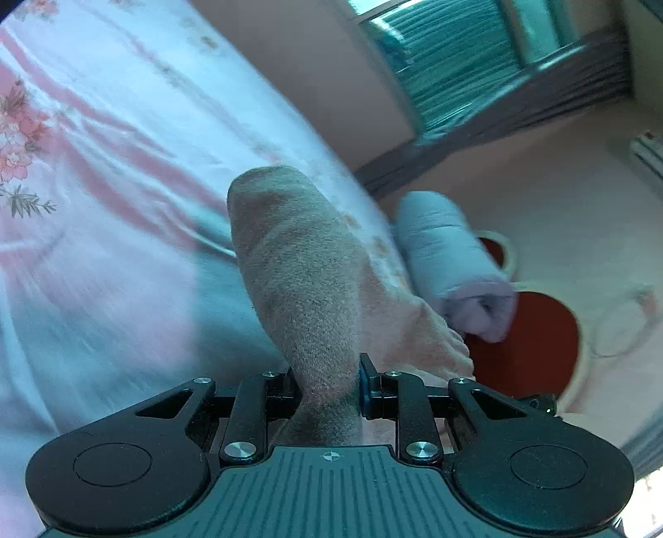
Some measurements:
<question>What's the camera depth reading for point column 223, row 234?
a. 4.9 inches
b. 10.2 inches</question>
<answer>b</answer>
<question>What's the camera depth reading for the floral bedsheet @ column 104, row 174?
a. 10.5 inches
b. 6.5 inches</question>
<answer>b</answer>
<question>What's the camera depth reading for the grey-brown pants @ column 303, row 282?
a. 5.4 inches
b. 8.2 inches</question>
<answer>a</answer>
<question>What's the camera depth reading for point column 351, row 101?
a. 78.2 inches
b. 35.2 inches
c. 52.5 inches</question>
<answer>c</answer>
<question>What's the camera depth reading for the rolled pale blanket @ column 452, row 265?
a. 37.4 inches
b. 26.3 inches</question>
<answer>a</answer>
<question>What's the camera depth reading for the red heart-shaped headboard @ column 526, row 344?
a. 20.8 inches
b. 44.7 inches</question>
<answer>b</answer>
<question>Depth reading at point column 526, row 222?
a. 28.2 inches
b. 56.7 inches
c. 113.9 inches</question>
<answer>b</answer>
<question>i need the depth for point column 157, row 70
a. 22.2 inches
b. 5.3 inches
c. 10.8 inches</question>
<answer>c</answer>
